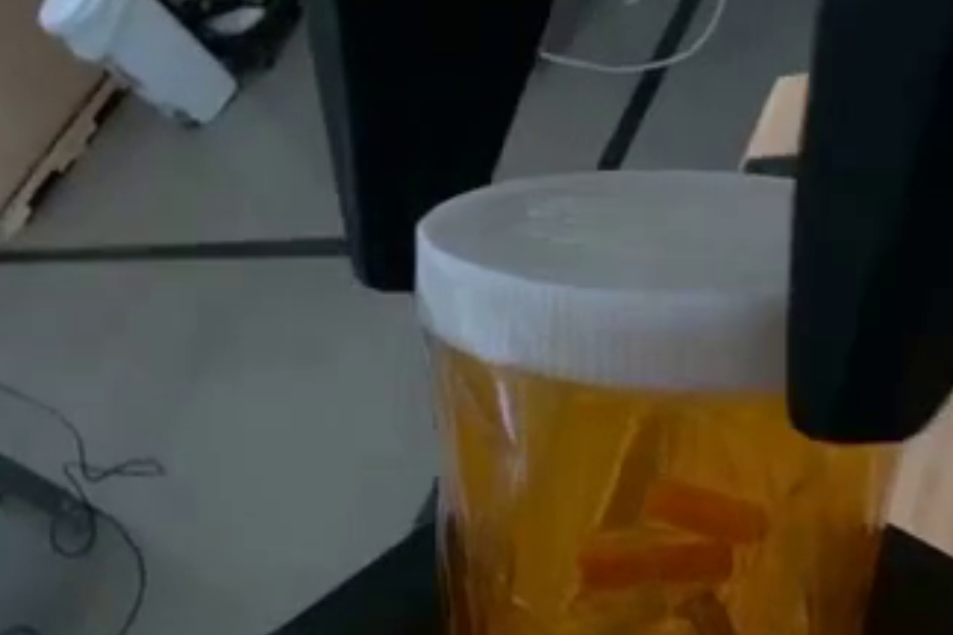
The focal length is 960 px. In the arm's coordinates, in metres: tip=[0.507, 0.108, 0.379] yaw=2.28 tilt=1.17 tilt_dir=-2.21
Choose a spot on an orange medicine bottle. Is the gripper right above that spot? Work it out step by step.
Orange medicine bottle: pixel (648, 630)
Where the gripper would land: (667, 568)
Gap right in the picture ≈ 0.007 m
Gap up in the picture ≈ -0.022 m
Picture right, in the arm's axes = (cos(yaw), sin(yaw)) = (cos(2.28), sin(2.28)) = (-0.651, 0.759)
Picture up, in the arm's axes = (-sin(yaw), cos(yaw)) = (-0.759, -0.651)
Move = gap right * picture right + gap up * picture up = 0.007 * (-0.651, 0.759) + (-0.022) * (-0.759, -0.651) = (0.012, 0.020) m
New position = tip + move = (0.507, 0.108) + (0.012, 0.020) = (0.519, 0.128) m
Distance to move = sqrt(0.012^2 + 0.020^2) = 0.023 m
Lined up (within 0.02 m)? 0.023 >= 0.02, so no
